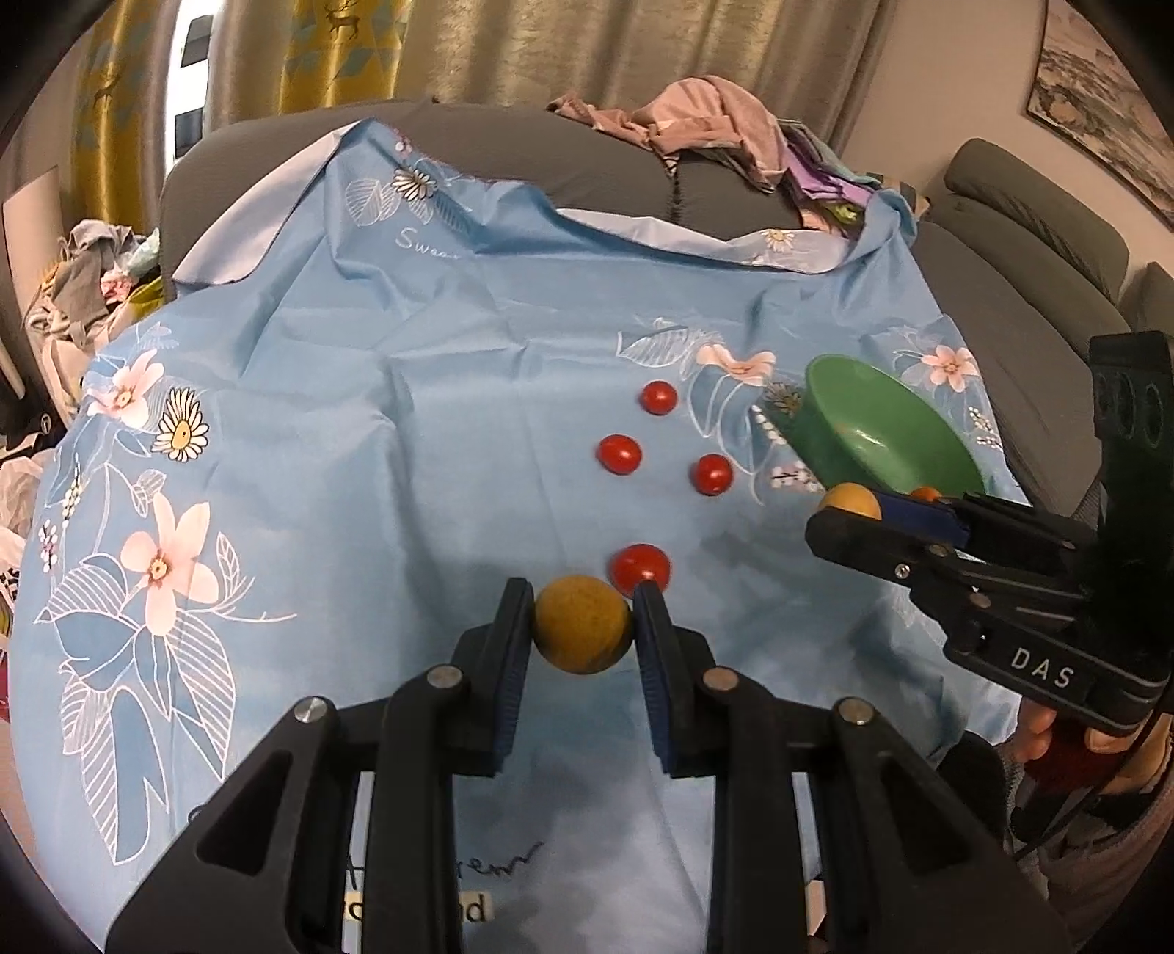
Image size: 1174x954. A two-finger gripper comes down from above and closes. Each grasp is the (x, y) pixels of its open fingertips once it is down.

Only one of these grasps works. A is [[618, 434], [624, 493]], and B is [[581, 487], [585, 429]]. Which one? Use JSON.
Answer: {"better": "A", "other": "slips"}

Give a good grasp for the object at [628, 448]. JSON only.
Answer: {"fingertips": [[597, 428], [642, 498]]}

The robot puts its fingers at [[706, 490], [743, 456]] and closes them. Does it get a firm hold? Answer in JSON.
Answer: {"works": false, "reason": "blocked"}

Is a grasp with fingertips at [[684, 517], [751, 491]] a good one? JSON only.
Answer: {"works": false, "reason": "slips"}

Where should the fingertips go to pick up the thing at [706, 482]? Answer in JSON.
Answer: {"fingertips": [[678, 465], [737, 503]]}

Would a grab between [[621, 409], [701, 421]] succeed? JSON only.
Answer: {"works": false, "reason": "misses"}

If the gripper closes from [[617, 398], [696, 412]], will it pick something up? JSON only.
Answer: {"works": false, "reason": "slips"}

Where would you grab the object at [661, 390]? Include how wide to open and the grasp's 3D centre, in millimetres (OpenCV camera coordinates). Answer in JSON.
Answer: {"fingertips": [[619, 388], [696, 404]], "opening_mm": 68, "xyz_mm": [57, -68, 358]}

